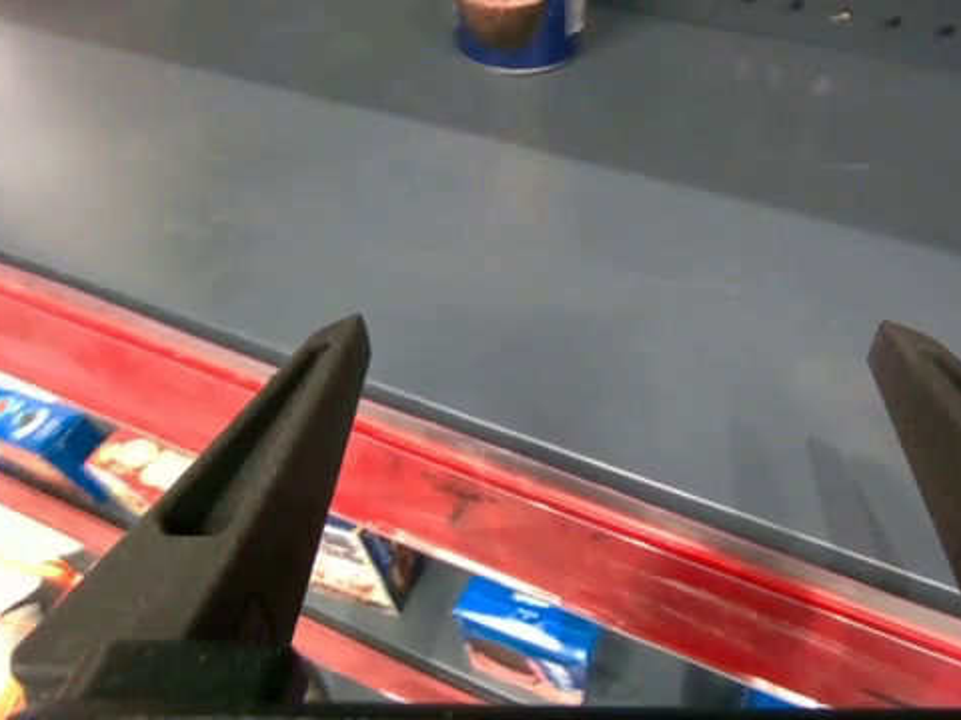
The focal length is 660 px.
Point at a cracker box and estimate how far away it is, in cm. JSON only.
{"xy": [529, 641], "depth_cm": 43.6}
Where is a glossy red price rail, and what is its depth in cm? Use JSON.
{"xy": [747, 611], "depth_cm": 16.4}
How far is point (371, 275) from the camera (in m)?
0.22
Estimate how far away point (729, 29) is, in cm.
32.0
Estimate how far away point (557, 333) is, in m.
0.20
